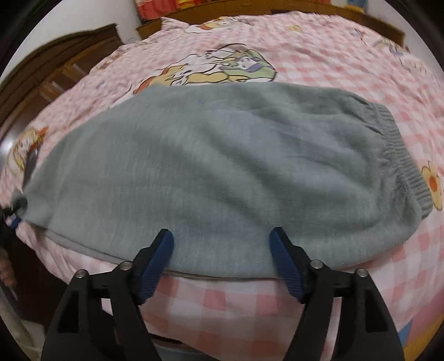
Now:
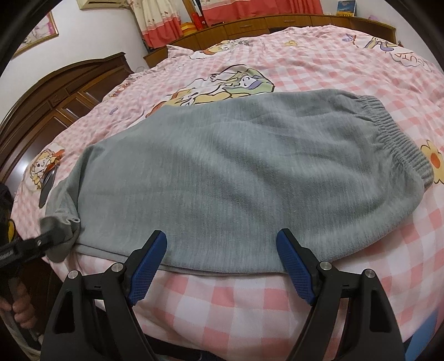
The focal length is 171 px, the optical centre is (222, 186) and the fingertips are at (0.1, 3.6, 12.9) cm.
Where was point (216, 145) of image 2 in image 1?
[211, 137]
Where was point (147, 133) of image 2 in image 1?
[134, 116]
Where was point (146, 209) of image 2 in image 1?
[133, 205]
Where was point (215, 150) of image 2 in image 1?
[209, 143]
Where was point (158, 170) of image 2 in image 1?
[145, 162]
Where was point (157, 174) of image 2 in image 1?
[145, 166]
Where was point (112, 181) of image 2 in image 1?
[96, 169]
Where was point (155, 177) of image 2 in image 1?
[142, 169]
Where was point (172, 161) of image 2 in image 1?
[161, 152]
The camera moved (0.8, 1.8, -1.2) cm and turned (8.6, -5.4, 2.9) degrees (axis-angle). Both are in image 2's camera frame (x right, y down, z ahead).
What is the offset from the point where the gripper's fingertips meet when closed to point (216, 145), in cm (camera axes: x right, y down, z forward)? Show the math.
In image 1: (211, 137)
Lens distortion: small
With the camera's turn undone = (211, 137) rotated by (-8.6, 5.4, -2.9) degrees = (225, 164)
Shift in y = 164 - 145 = 19 px
Pixels from centre = 164 - 186 = -22 px
Depth = (focal length * move down - pixels from centre * move ahead) / shift = (171 * 1.8 - (-22) * (-1.2)) / 19 = (307.8 - 26.4) / 19 = 281.4 / 19 = 14.8 cm
Right of the camera ~ -0.5 cm
Down from the camera ~ -3.7 cm
From the fingertips = (right, down, depth) - fingertips = (-0.5, -3.7, 14.8) - (0.1, 3.6, 12.9) = (-0.6, -7.3, 1.9) cm
Would closing now pinch that exact spot? no
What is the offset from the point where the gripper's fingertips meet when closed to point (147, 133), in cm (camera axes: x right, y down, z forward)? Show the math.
In image 1: (134, 116)
Lens distortion: too large to triangulate
Depth by eye ~ 19.7 cm
Right of the camera ~ -9.6 cm
Down from the camera ~ -6.8 cm
From the fingertips = (right, down, depth) - fingertips = (-9.6, -6.8, 19.7) - (0.1, 3.6, 12.9) = (-9.7, -10.4, 6.8) cm
Would closing now pinch that exact spot? no
